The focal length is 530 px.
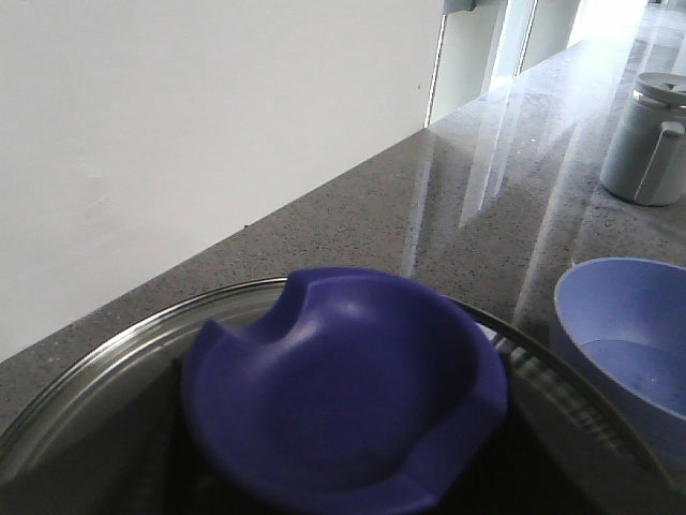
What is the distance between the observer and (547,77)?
0.951 metres

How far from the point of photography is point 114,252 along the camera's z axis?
37.0cm

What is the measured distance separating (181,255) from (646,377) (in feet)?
1.142

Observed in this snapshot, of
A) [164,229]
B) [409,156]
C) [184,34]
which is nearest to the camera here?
[184,34]

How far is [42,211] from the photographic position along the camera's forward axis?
31.4 centimetres

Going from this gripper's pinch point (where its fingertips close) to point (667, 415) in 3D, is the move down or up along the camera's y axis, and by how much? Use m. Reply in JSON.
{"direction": "down", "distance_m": 0.055}

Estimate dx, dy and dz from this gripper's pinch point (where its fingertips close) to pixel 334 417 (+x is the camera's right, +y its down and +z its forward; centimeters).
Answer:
(-0.1, 0.1, -1.6)

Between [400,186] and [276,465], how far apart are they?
0.497m

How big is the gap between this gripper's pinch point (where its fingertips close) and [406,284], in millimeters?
26

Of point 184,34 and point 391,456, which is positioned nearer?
point 391,456

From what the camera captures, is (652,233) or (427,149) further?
(427,149)

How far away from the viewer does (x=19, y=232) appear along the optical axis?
0.308 meters

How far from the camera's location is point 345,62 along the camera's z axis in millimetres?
503

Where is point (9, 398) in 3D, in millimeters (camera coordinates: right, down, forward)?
(-196, 95, 312)

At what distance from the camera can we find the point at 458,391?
10.0 cm

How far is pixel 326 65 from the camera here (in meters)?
0.481

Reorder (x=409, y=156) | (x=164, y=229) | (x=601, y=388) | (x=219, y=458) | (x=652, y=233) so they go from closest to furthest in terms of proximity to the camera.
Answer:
(x=219, y=458), (x=601, y=388), (x=164, y=229), (x=652, y=233), (x=409, y=156)

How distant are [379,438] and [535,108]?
31.44 inches

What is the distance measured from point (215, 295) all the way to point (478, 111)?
0.684m

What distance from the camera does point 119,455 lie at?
0.082 meters

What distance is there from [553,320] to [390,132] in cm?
36.6

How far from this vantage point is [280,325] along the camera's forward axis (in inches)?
4.37

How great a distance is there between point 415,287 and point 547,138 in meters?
0.665

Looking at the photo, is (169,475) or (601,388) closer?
(169,475)

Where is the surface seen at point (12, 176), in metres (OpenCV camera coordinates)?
(-0.181, -0.032, 0.291)

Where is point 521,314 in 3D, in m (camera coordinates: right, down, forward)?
(0.138, 0.061, 0.412)

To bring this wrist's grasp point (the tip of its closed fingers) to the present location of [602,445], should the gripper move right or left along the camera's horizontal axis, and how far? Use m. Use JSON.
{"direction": "right", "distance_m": 0.038}
